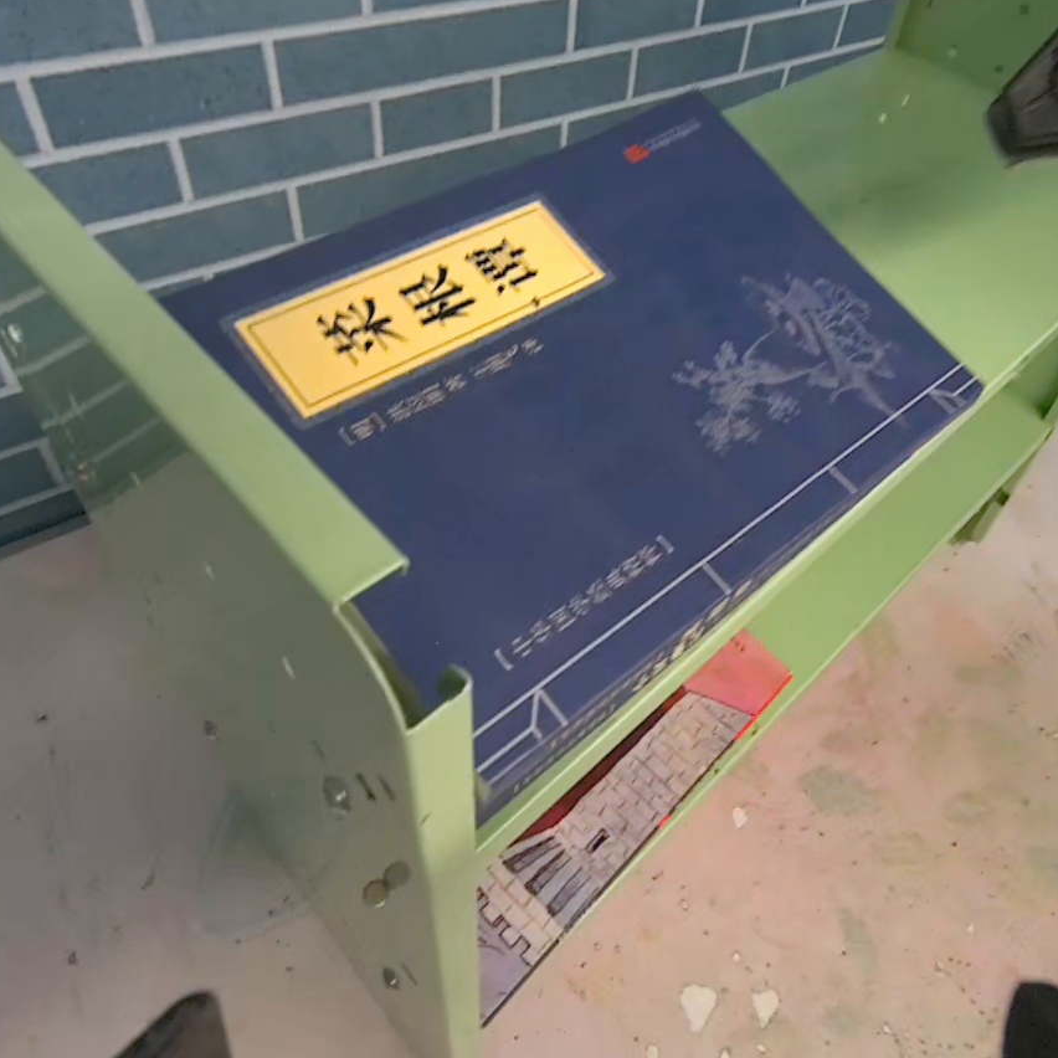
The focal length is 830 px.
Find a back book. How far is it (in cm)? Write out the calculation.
Pixel: (589, 365)
Edges: (471, 182), (732, 605)
Size in the image = sqrt((732 - 471)^2 + (605 - 182)^2) = 497 px
Physical size: about 13.0 cm
Distance from the camera = focal length * physical size / size in the image = 830 * 13.0 / 497 = 21.7 cm
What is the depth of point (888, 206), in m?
0.38
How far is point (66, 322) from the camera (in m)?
0.16
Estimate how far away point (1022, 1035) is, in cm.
8.6
